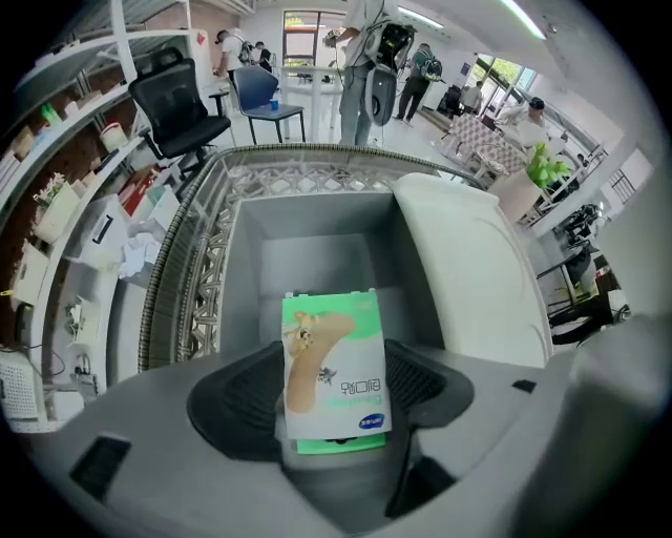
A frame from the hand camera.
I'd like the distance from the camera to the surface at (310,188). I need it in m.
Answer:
Somewhere near 0.218 meters.
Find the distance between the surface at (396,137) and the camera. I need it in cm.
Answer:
About 183.1 centimeters.
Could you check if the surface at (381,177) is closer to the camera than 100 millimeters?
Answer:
No.
